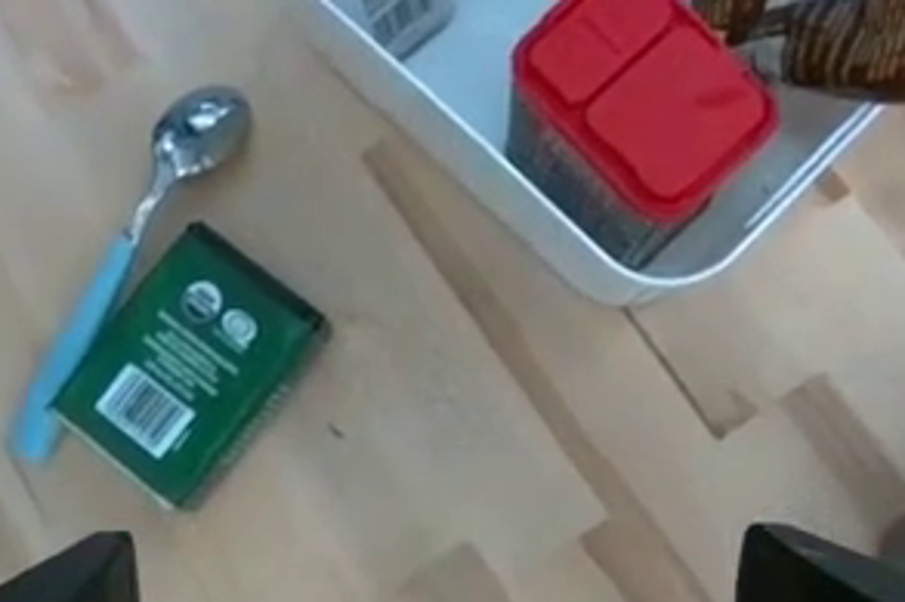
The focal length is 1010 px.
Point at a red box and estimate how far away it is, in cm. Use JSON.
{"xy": [644, 112], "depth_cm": 26.4}
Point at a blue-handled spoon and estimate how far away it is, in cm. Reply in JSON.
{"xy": [205, 121], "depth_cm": 36.4}
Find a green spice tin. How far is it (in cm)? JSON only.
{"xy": [205, 347], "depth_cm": 33.1}
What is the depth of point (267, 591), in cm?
35.1
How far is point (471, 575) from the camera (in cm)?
34.4
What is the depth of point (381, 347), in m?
0.354
